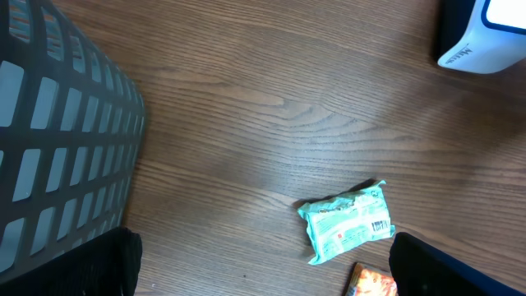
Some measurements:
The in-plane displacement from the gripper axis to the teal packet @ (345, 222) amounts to 102 mm right and 158 mm down.
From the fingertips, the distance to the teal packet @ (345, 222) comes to 266 mm.
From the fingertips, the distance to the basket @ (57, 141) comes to 133 mm.
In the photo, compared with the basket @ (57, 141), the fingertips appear lower.
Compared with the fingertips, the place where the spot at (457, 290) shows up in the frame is lower.
